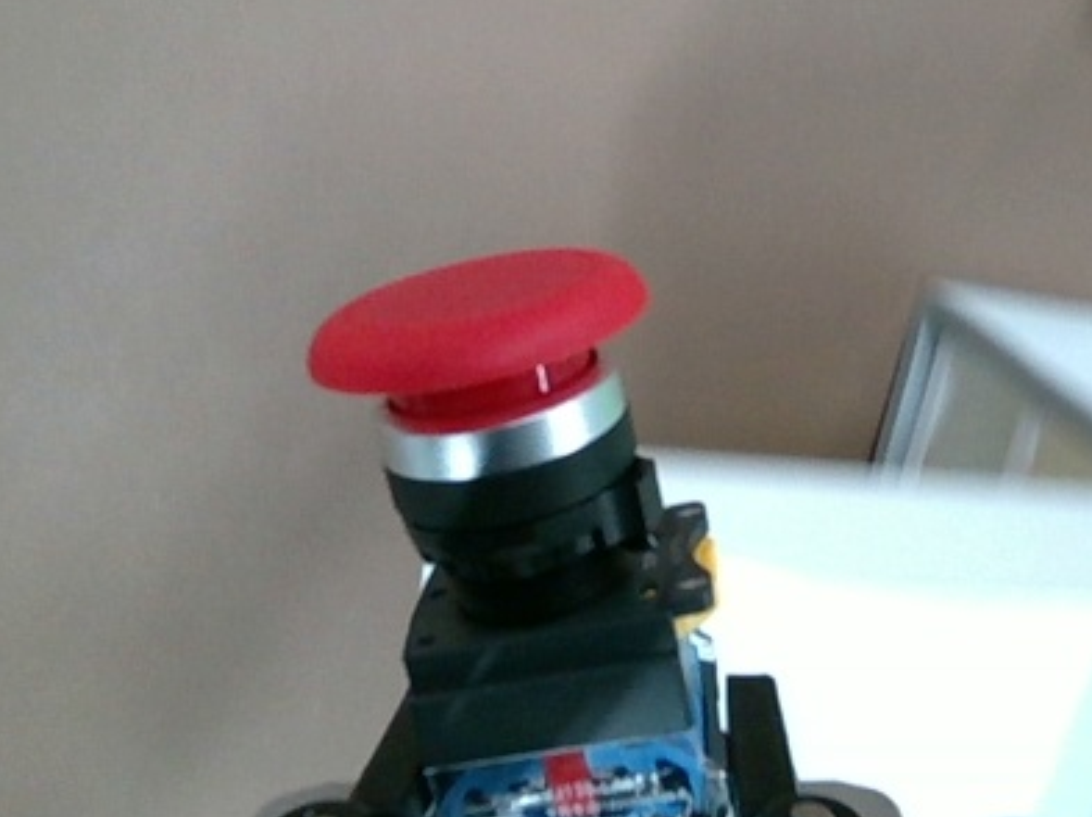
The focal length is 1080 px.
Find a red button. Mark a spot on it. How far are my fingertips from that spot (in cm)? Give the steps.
Where the fingertips would meet: pixel (591, 729), depth: about 16.4 cm
Red button: pixel (482, 337), depth: about 11.6 cm
Ahead = object depth - fingertip depth = 11.6 - 16.4 = -4.8 cm
Right of the fingertips: about -0.9 cm
Down from the fingertips: about -6.0 cm
Straight-line distance = sqrt(ahead^2 + right^2 + down^2) = sqrt((-4.8)^2 + (-0.9)^2 + (-6.0)^2) = 7.7 cm
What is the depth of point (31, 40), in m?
0.331
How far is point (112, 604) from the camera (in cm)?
40.7
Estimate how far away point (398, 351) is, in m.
0.116
